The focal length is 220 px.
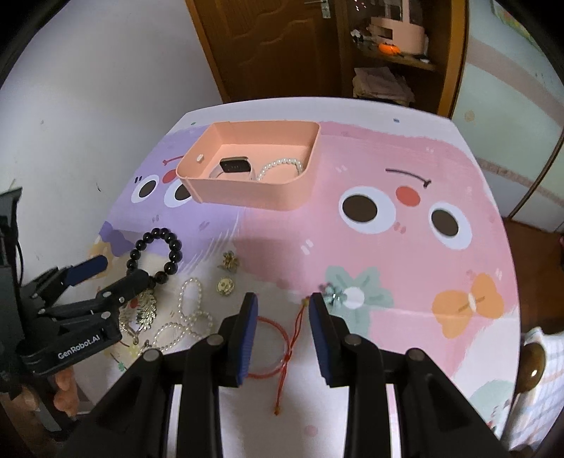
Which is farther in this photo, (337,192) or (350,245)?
(337,192)

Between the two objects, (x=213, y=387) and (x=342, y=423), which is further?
(x=342, y=423)

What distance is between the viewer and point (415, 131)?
0.297 m

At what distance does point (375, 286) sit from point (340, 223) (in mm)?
78

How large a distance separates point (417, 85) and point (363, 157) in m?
0.875

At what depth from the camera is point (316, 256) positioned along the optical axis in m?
0.213

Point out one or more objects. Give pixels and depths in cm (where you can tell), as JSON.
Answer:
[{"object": "pearl necklace", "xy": [183, 317]}, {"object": "black bead bracelet", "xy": [158, 254]}, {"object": "pink box", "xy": [254, 196], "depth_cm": 23.4}, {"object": "red string bracelet", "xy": [278, 348]}, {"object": "silver flower clip", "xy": [333, 294], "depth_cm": 19.0}]

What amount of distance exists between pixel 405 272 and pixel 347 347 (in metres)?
0.153

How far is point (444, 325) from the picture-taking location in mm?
154

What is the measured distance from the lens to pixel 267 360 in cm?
17.0

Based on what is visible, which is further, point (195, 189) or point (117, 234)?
point (117, 234)

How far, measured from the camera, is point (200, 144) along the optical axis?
0.285m

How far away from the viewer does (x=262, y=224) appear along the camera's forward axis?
24.2 centimetres

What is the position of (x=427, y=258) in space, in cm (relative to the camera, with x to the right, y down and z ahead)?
(15.3, 1.6, 19.1)

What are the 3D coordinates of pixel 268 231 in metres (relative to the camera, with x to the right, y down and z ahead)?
(-0.015, -0.012, 0.236)

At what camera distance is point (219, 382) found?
61mm

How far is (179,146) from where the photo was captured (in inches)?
14.66

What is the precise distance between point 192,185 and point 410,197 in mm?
272
